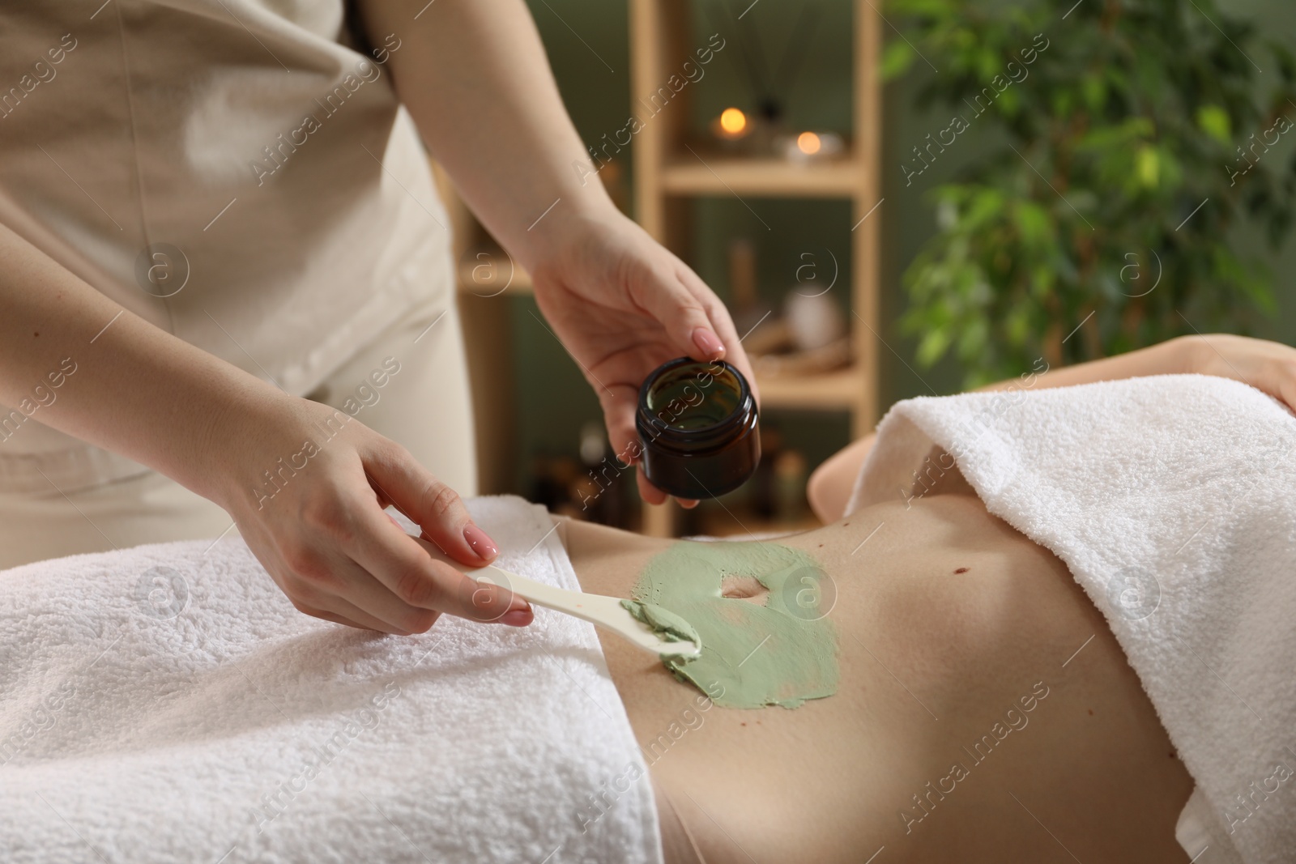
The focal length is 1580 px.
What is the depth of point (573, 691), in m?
0.69
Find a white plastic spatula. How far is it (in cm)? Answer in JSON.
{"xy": [587, 609], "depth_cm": 75.3}
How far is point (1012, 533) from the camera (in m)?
0.83
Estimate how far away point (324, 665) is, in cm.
73.6
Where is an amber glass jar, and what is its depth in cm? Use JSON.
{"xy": [697, 429], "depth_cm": 84.1}
